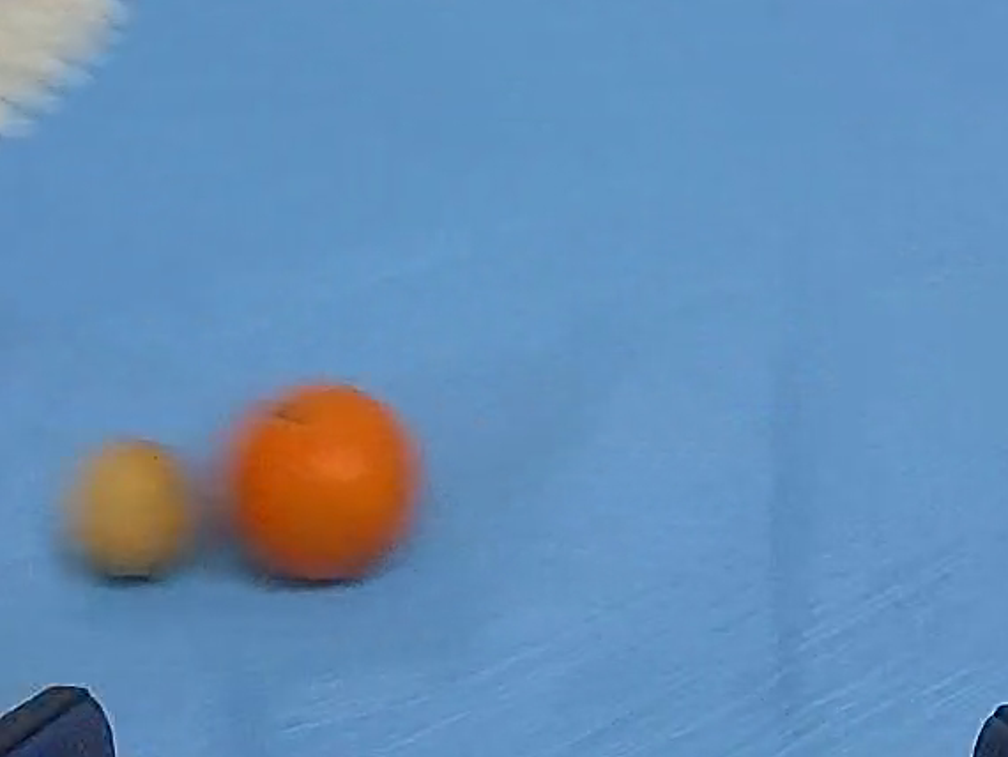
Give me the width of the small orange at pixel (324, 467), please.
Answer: 0.035 meters
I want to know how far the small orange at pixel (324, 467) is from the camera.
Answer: 0.240 meters
